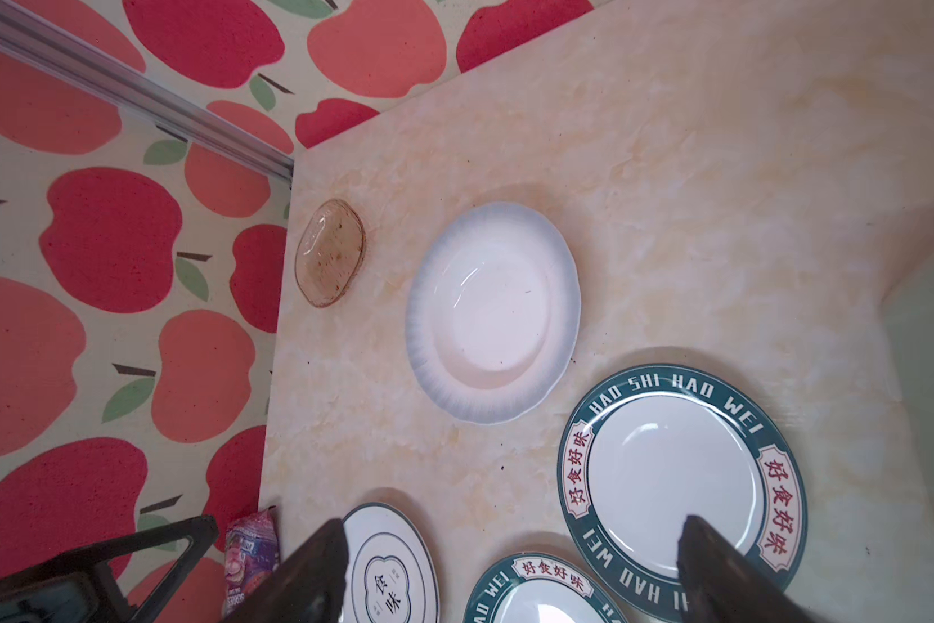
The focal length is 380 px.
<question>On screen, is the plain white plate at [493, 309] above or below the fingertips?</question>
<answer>above</answer>
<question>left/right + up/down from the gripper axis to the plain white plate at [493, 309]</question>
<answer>left 0.018 meters; down 0.084 meters</answer>
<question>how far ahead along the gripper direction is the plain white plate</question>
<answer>0.328 meters</answer>
